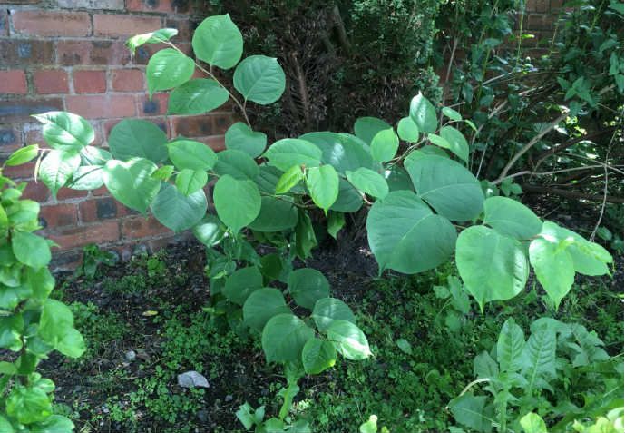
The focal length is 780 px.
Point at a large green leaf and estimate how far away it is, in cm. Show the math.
Pixel: (408, 233)
Edge pixels: (369, 211), (448, 257)
Apparent size = √((448 − 369)² + (257 − 211)²) = 91 px
True size ≈ 15.9 cm
Depth = focal length × true size ÷ apparent size = 780 × 15.9 ÷ 91 = 136.3 cm
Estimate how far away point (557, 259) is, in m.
1.27
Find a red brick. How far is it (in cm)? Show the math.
Pixel: (52, 23)
Edge pixels: (13, 22), (90, 24)
Apparent size = √((90 − 13)² + (24 − 22)²) = 77 px
True size ≈ 21.6 cm
Depth = focal length × true size ÷ apparent size = 780 × 21.6 ÷ 77 = 218.8 cm
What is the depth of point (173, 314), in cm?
212.9
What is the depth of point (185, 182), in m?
1.36
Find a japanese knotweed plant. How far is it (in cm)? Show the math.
Pixel: (304, 187)
Edge pixels: (41, 119), (603, 273)
Apparent size = √((603 − 41)² + (273 − 119)²) = 583 px
True size ≈ 110.3 cm
Depth = focal length × true size ÷ apparent size = 780 × 110.3 ÷ 583 = 147.6 cm
